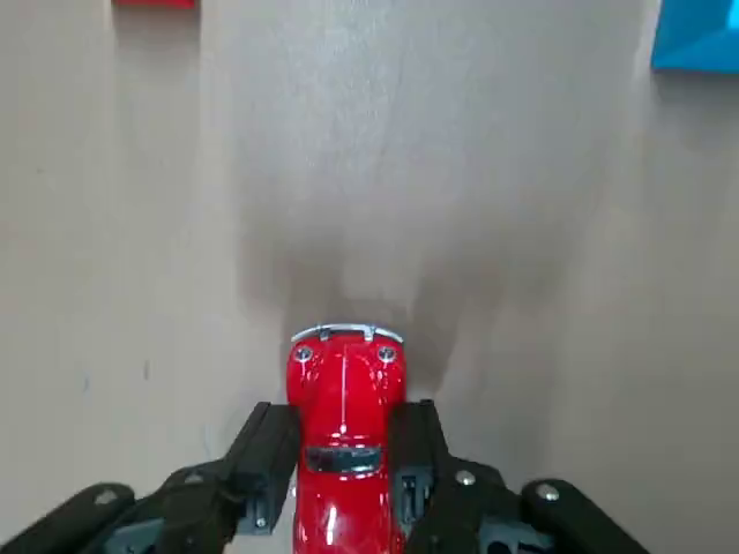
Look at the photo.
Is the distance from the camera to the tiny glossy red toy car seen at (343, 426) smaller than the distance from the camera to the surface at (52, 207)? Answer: yep
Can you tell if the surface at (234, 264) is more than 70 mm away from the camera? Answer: yep
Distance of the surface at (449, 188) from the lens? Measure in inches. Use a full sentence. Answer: The depth of the surface at (449, 188) is 6.7 in.
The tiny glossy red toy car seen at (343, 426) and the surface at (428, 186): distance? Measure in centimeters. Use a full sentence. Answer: A string stretched from the tiny glossy red toy car seen at (343, 426) to the surface at (428, 186) would measure 9.2 cm.
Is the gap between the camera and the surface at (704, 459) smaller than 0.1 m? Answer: nope
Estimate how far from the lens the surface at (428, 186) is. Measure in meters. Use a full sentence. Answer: Along the camera's viewing axis, the surface at (428, 186) is 0.169 m out.
